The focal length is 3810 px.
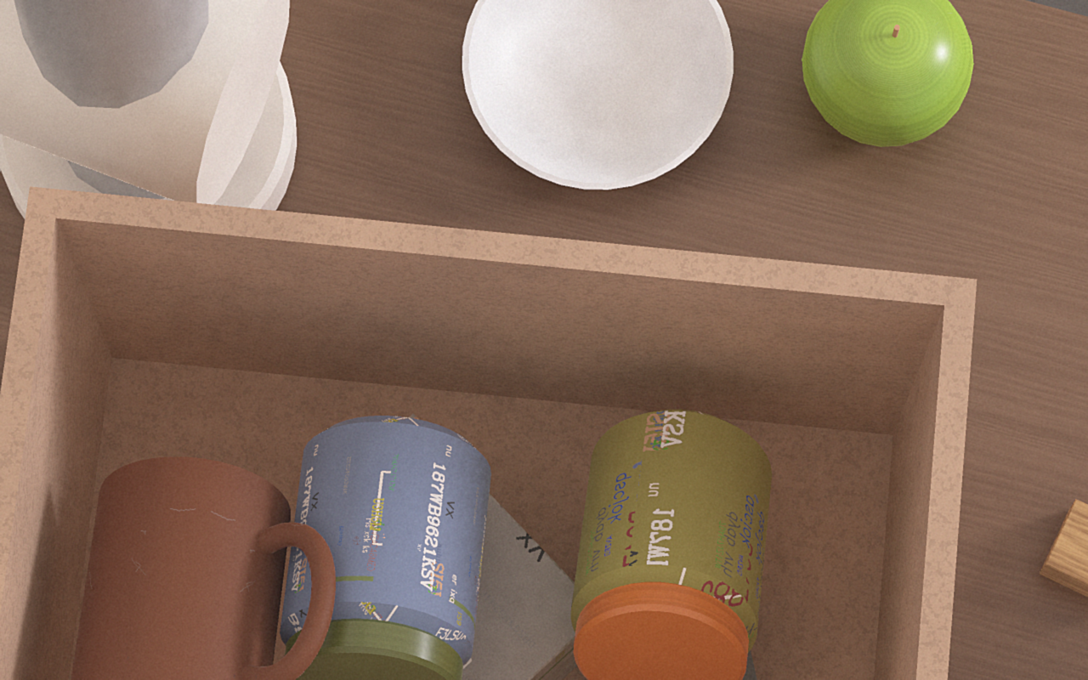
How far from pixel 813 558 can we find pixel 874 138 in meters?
0.192

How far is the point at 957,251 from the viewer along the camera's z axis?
1.749 metres

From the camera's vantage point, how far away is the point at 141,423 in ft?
5.652

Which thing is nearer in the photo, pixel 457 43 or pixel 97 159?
pixel 97 159

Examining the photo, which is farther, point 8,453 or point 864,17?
point 864,17

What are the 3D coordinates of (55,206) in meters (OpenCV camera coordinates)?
(-0.195, -0.053, 1.522)

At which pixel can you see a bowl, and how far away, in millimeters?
(597,84), 1765 millimeters

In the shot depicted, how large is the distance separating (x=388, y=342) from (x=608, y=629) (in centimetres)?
17.8

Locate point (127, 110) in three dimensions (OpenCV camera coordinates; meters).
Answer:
(-0.175, -0.096, 1.595)

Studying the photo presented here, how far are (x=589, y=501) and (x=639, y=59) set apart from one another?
255 millimetres

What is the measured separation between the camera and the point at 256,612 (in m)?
1.540

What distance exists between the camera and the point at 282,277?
1.572 m

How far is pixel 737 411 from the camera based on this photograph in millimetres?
1711

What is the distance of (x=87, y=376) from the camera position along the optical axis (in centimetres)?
165.6

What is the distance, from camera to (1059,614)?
1.705 m

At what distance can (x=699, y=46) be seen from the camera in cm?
175.9

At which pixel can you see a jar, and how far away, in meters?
(392, 548), 1.538 meters

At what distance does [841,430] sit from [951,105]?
0.155 meters

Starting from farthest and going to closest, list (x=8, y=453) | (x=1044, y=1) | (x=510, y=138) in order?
(x=1044, y=1) > (x=510, y=138) > (x=8, y=453)
